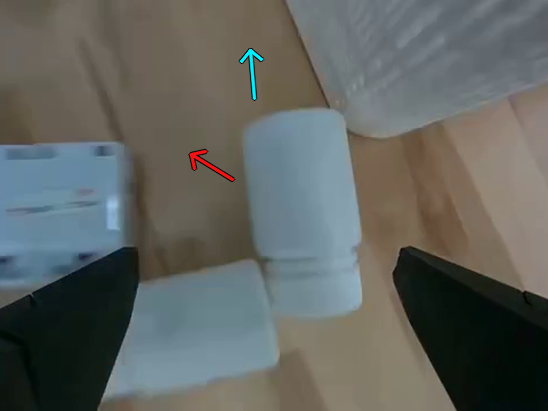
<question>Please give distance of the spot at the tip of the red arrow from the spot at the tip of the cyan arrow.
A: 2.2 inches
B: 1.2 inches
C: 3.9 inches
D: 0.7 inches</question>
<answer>A</answer>
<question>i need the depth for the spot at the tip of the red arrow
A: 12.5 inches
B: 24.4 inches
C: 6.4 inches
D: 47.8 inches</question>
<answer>C</answer>
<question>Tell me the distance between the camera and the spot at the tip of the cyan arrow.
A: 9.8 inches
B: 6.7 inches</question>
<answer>B</answer>
